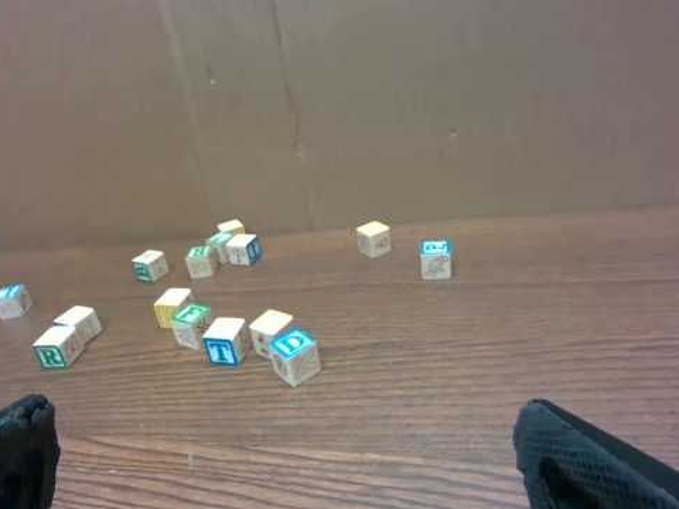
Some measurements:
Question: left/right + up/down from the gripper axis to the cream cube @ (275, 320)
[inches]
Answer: 0.8 in to the left, 6.0 in down

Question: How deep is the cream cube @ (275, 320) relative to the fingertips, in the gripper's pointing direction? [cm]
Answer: 27.5 cm

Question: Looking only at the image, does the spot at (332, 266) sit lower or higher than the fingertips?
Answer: higher

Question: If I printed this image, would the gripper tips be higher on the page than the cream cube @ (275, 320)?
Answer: no

